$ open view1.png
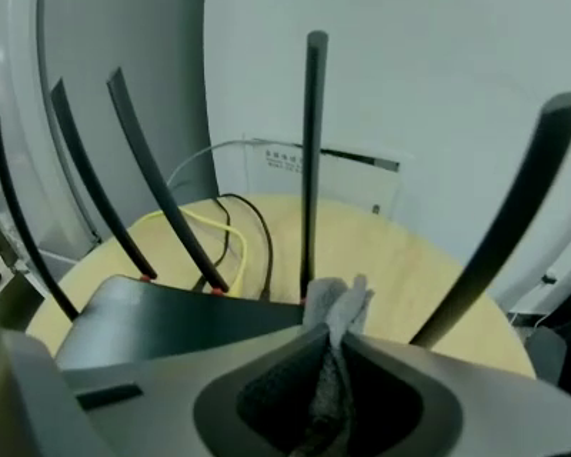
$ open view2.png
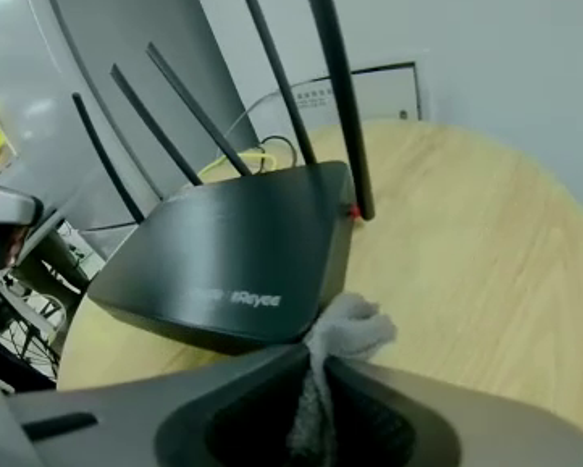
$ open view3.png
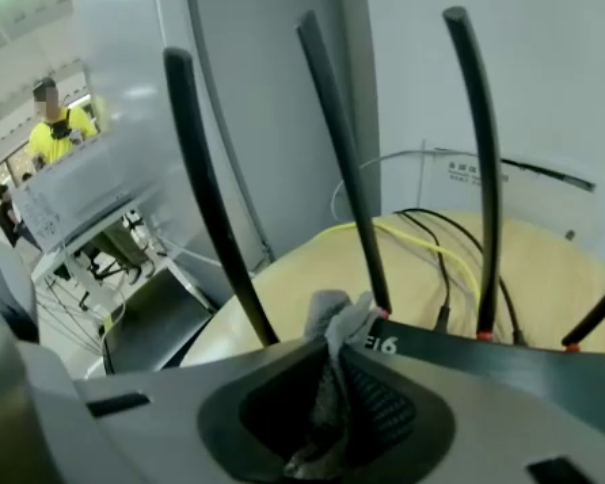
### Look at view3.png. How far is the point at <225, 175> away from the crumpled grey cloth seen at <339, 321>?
Straight line: 23.5 cm.

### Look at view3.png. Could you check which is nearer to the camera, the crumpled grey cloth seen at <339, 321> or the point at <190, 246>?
It looks like the crumpled grey cloth seen at <339, 321> is nearer.

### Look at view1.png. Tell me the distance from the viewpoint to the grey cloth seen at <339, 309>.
The grey cloth seen at <339, 309> sits about 11.0 cm away.

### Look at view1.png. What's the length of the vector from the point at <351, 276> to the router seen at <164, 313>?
~20.1 cm

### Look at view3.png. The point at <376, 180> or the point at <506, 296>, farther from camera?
I'd go with the point at <376, 180>.

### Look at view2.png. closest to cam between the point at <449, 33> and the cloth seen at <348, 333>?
That's the cloth seen at <348, 333>.

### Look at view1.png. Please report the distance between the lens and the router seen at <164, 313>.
Close to 17.2 cm.

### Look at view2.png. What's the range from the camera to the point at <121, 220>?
53.1 cm or so.

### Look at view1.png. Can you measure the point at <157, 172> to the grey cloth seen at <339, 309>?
About 15.1 cm.

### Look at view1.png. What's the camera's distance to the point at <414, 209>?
That's 38.4 cm.

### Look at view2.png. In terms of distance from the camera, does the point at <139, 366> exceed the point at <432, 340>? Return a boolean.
True

